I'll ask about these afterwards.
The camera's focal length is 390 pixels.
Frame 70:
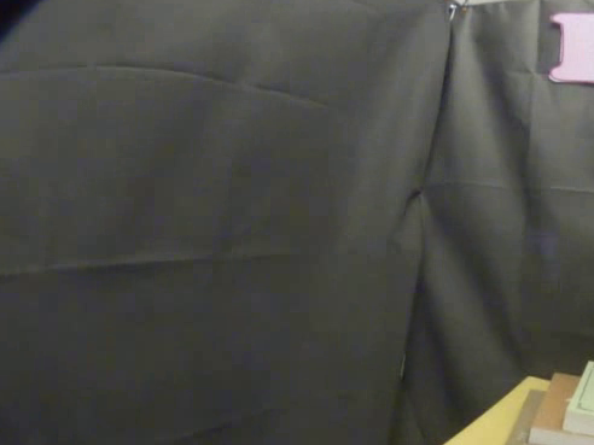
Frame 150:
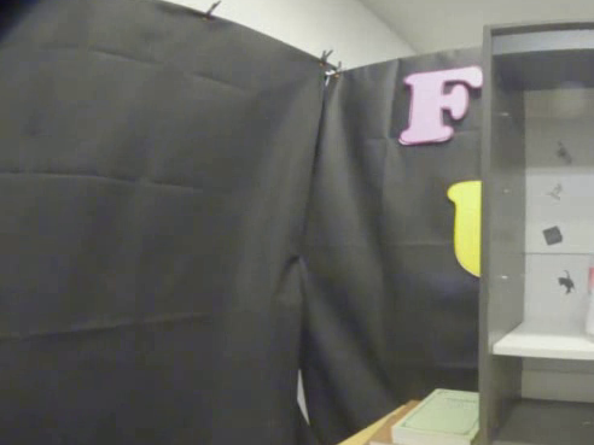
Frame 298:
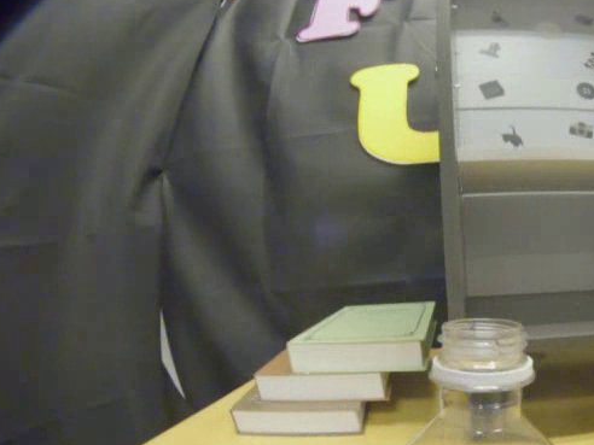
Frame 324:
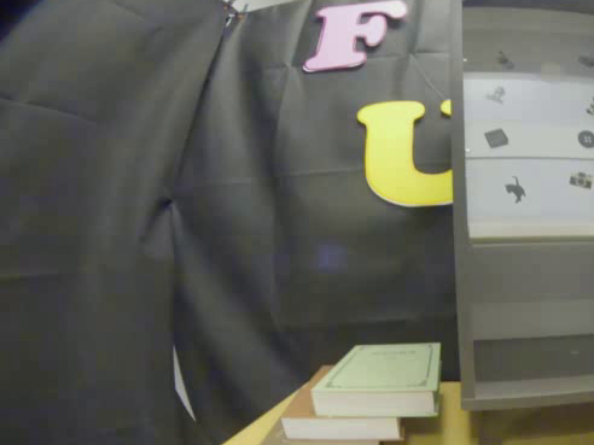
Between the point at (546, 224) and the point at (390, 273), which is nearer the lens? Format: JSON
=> {"estimate": "point at (546, 224)"}
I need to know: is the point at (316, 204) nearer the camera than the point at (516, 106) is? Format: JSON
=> {"estimate": false}
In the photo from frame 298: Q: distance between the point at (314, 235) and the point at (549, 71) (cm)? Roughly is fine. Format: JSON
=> {"estimate_cm": 62}
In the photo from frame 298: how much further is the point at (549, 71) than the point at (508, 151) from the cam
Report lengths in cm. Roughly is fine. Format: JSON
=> {"estimate_cm": 23}
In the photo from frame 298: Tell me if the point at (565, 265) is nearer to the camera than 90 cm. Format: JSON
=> {"estimate": true}
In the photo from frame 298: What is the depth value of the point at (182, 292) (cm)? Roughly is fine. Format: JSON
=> {"estimate_cm": 97}
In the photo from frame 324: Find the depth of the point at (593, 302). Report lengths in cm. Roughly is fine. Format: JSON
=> {"estimate_cm": 50}
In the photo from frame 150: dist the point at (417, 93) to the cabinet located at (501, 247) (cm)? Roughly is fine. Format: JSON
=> {"estimate_cm": 87}
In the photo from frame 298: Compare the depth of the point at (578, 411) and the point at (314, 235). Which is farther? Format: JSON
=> {"estimate": "point at (314, 235)"}
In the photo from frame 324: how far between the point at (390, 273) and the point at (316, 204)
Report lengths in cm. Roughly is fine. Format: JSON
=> {"estimate_cm": 25}
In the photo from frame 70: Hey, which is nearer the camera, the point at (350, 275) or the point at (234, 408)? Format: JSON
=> {"estimate": "point at (234, 408)"}
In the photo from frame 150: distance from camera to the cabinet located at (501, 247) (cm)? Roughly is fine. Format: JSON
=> {"estimate_cm": 56}
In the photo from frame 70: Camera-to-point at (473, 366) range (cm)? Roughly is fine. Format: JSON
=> {"estimate_cm": 96}
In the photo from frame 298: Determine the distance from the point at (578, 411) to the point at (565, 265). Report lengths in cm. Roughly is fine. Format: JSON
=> {"estimate_cm": 29}
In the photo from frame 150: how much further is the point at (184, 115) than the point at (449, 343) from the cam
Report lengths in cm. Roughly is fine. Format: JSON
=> {"estimate_cm": 18}
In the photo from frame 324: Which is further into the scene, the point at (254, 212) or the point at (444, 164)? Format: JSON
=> {"estimate": "point at (254, 212)"}
